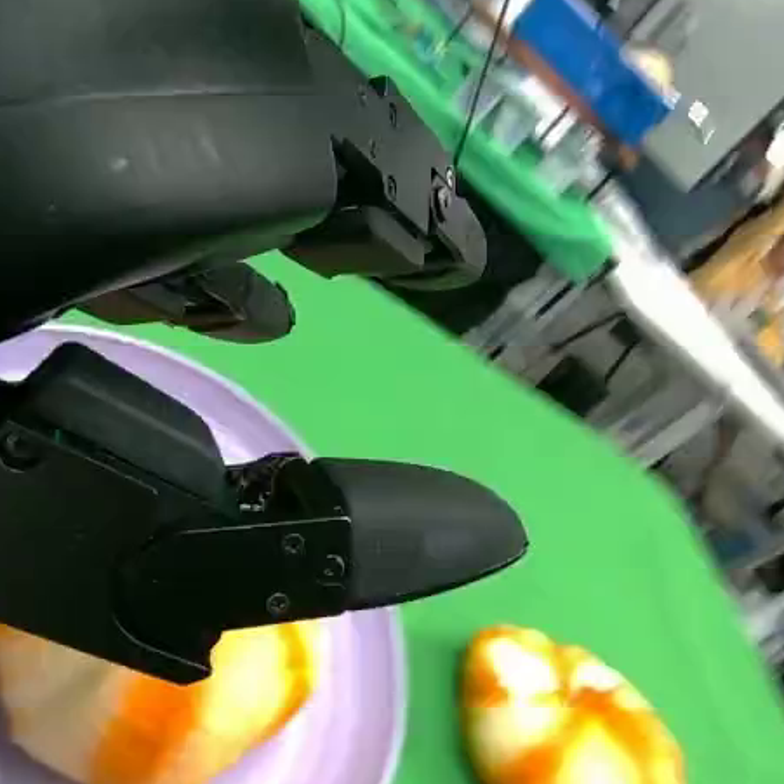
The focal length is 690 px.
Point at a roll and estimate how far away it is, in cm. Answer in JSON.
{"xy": [141, 724], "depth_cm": 15.9}
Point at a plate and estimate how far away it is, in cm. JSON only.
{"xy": [350, 724], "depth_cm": 23.4}
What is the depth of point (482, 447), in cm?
46.7
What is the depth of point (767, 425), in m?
1.148
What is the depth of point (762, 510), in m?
3.260
